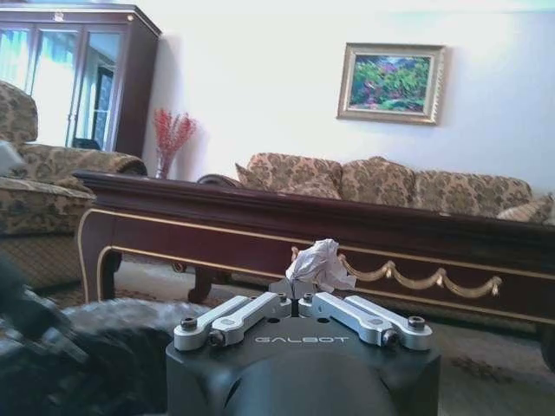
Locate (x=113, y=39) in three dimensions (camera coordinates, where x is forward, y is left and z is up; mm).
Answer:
(2952, 1409, 1501)

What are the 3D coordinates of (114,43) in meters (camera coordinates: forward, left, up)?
(2.955, 1.402, 1.465)

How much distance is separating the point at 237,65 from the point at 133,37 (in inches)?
36.40

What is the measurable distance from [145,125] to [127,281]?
194.5cm

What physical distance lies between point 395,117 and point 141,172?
2.054 metres

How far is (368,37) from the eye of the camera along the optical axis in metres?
2.888

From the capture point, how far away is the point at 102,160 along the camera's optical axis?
1675 mm

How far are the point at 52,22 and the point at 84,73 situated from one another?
57.8cm

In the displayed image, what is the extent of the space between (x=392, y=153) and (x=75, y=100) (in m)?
2.807

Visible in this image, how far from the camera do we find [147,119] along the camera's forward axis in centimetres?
328.9

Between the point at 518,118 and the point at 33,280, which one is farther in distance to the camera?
the point at 518,118

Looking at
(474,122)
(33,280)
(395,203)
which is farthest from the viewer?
(474,122)

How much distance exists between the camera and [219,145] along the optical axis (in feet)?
10.266

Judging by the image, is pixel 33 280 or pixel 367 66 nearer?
pixel 33 280

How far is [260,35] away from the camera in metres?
3.097

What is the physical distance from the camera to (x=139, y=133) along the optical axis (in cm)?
320.1

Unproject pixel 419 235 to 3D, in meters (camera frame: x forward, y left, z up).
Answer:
(0.754, -0.323, -0.056)

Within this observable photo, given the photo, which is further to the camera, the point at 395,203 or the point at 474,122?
the point at 474,122

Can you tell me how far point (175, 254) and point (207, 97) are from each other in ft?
8.528

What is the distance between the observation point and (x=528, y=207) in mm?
1930

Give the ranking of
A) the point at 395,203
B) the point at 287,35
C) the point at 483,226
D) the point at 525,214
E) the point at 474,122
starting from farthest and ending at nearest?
the point at 287,35, the point at 474,122, the point at 395,203, the point at 525,214, the point at 483,226

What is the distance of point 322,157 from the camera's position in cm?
292.6

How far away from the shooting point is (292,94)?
118.28 inches
